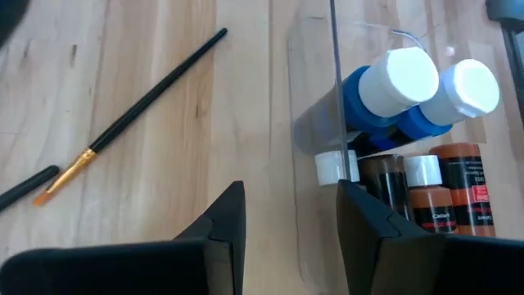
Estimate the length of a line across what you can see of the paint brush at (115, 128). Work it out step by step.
Actual size ≈ 17.3 cm
Edge pixels: (35, 205), (223, 28)
Apparent size = √((223 − 35)² + (205 − 28)²) = 258 px
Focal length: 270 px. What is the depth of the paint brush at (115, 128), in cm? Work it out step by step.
Distance = focal length × actual size / apparent size = 270 × 17.3 / 258 = 18.1 cm
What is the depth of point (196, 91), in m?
0.195
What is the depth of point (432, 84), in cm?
11.9
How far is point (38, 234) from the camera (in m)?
0.153
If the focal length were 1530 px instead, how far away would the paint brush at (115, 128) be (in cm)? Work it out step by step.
Distance = focal length × actual size / apparent size = 1530 × 17.3 / 258 = 102.6 cm
